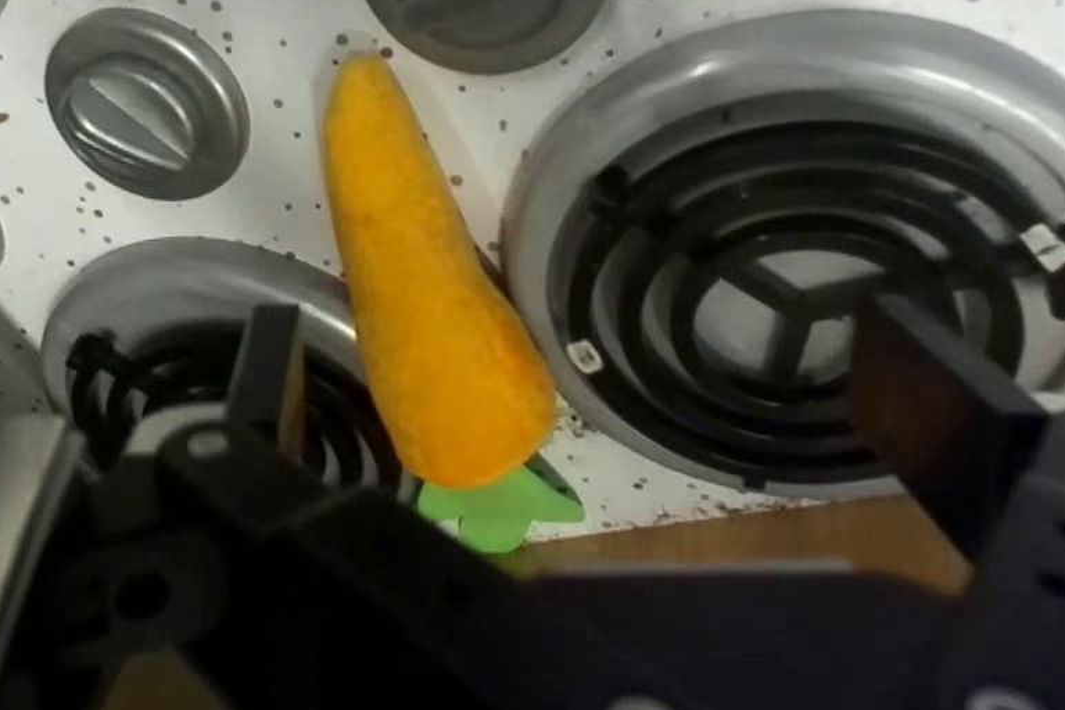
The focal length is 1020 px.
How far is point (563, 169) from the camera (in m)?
0.225
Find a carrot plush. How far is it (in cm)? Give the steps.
Position in the image: (431, 302)
Endpoints: (324, 115), (504, 474)
Apparent size = √((504 − 324)² + (474 − 115)²) = 402 px
Physical size ≈ 9.7 cm
Depth = focal length × physical size / apparent size = 1020 × 9.7 / 402 = 24.6 cm
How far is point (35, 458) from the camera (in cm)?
10.8
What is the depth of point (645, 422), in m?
0.256
